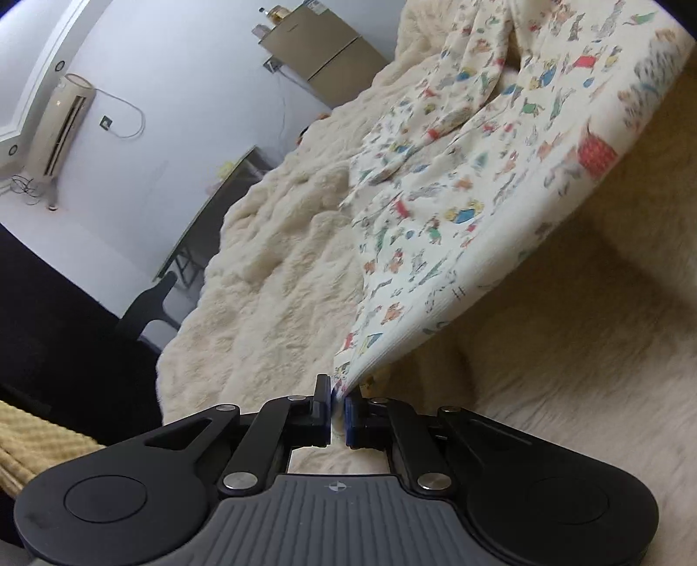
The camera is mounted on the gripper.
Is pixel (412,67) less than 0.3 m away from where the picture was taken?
No.

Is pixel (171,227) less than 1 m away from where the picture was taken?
No.

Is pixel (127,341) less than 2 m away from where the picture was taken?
Yes.

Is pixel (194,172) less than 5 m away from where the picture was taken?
Yes.

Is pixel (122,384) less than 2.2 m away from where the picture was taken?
Yes.

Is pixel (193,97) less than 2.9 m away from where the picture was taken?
Yes.

